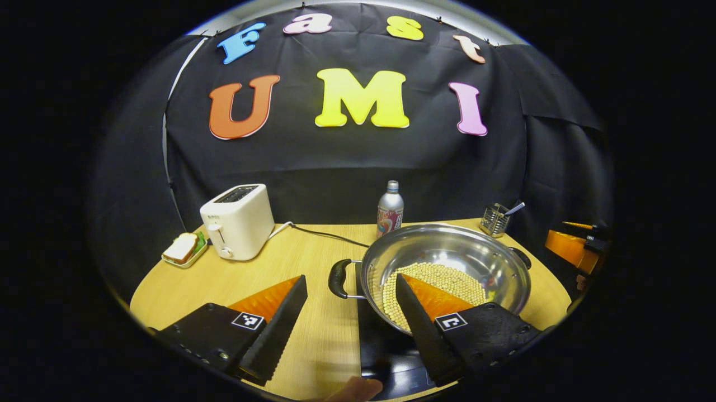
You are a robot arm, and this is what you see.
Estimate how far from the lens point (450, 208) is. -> Roughly 0.676 m from the viewpoint.
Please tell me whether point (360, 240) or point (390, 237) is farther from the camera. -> I'd go with point (360, 240).
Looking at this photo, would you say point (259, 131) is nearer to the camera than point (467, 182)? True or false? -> true
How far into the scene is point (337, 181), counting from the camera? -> I'd estimate 0.638 m.
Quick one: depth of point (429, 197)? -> I'd estimate 0.654 m.
